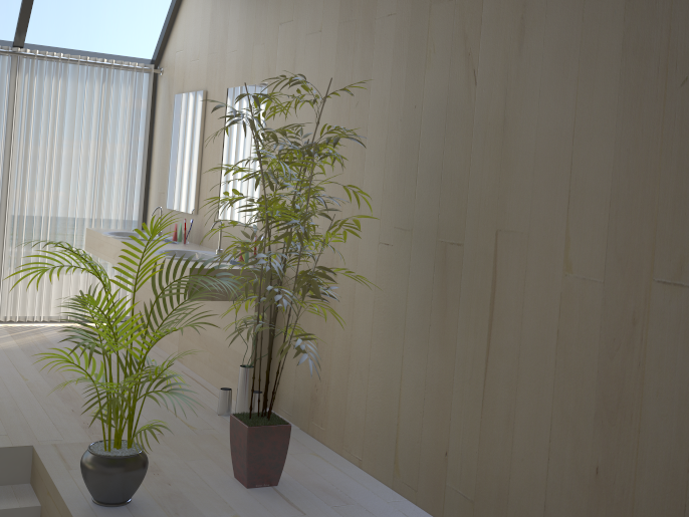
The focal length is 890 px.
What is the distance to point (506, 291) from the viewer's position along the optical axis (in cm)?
330

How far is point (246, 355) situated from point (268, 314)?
0.26 metres

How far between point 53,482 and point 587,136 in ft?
8.06

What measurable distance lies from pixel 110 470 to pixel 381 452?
1.23 m

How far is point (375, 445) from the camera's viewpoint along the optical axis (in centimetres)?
407

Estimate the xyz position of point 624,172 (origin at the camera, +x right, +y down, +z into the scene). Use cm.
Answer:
(87, -27, 282)

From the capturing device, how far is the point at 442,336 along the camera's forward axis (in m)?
3.64

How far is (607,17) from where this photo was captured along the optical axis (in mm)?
2881

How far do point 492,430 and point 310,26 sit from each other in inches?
95.5

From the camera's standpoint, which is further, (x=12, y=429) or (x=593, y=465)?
(x=12, y=429)

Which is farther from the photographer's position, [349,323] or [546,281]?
[349,323]

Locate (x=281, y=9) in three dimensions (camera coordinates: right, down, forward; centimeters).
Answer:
(-36, -144, 505)

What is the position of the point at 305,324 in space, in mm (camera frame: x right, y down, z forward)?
(-203, 343, 4682)

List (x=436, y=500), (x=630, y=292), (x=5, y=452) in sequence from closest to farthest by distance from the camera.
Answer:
(x=630, y=292) → (x=436, y=500) → (x=5, y=452)

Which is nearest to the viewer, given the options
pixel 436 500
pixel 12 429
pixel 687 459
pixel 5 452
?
pixel 687 459

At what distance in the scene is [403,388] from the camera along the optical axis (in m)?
3.88

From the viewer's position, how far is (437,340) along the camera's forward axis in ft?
12.0

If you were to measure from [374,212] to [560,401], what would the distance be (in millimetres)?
1385

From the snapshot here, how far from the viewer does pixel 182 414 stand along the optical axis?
4763 mm

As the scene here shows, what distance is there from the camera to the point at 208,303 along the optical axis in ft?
18.2

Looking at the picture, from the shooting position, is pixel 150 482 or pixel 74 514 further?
pixel 150 482

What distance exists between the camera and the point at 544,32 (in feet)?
10.3

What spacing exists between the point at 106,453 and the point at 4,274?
3.72 metres
